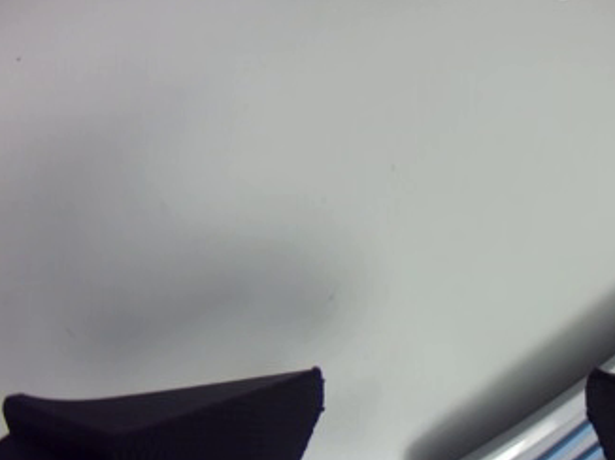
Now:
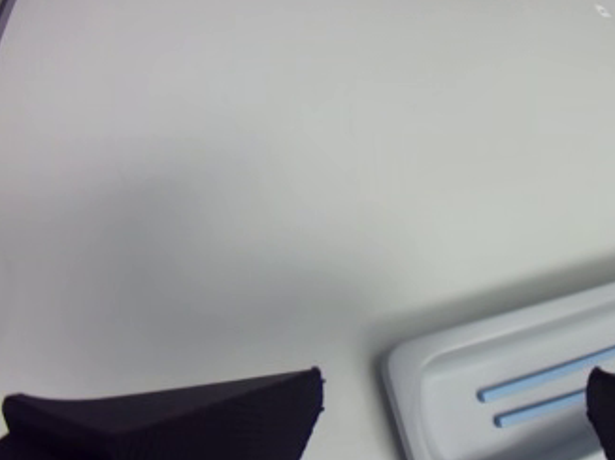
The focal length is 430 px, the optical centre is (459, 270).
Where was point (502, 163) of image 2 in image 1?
[501, 218]
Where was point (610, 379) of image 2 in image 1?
on the gripper
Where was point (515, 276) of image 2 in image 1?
[536, 346]
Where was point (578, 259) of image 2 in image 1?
[588, 307]
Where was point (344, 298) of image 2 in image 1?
[375, 424]
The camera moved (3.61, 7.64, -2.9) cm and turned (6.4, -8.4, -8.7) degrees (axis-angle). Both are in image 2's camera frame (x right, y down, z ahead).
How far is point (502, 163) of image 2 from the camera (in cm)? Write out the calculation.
Match in image 1: (501, 218)
Lens distortion: small
Corrected for the turn = (501, 218) rotated by (-6.4, 8.4, 8.7) degrees = (569, 277)
Shift in y = 277 - 163 = 114 px
Pixels from centre = 277 - 270 = 7 px
Depth = (focal length * move down - pixels from centre * move ahead) / shift = (430 * 7.64 - 7 * (-2.9)) / 114 = (3285.2 - (-20.3)) / 114 = 3305.5 / 114 = 29.0 cm
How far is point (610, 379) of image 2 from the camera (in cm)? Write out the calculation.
Match in image 1: it moves with the camera, so can't triangulate
Estimated depth ~ 10.0 cm
